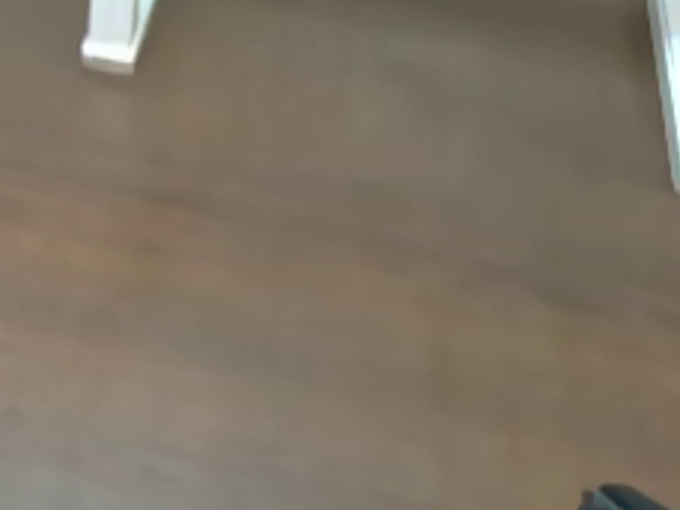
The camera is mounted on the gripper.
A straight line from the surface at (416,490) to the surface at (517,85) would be 225 millimeters long.
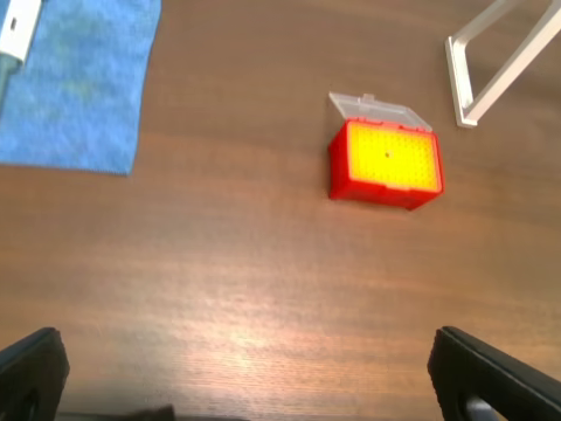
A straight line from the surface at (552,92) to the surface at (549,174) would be 175 millimeters long.
